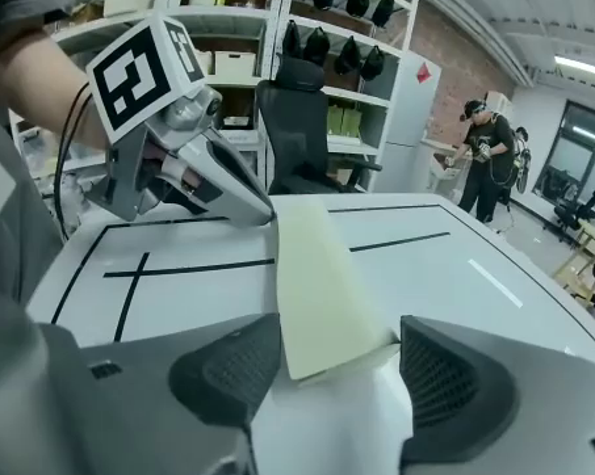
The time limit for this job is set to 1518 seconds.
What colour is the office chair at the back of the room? The office chair is black.
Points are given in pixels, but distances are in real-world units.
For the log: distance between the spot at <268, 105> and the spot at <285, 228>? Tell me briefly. Estimated: 86.8 cm.
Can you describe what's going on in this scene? A pale yellow strip is stretched over a white table marked with black lines, with one gripper in the foreground and another at the far end of the strip. Behind the table are an office chair and shelves holding boxes and other items. A person in dark clothes stands in the background to the right, near a brick wall.
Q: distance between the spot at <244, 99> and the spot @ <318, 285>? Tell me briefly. It's about 199.8 cm.
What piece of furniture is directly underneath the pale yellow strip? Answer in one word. Table
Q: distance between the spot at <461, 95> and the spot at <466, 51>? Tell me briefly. Around 70.3 cm.
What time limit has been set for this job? The time limit is 1518 seconds.
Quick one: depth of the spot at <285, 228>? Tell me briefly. The spot at <285, 228> sits about 18.1 cm away.
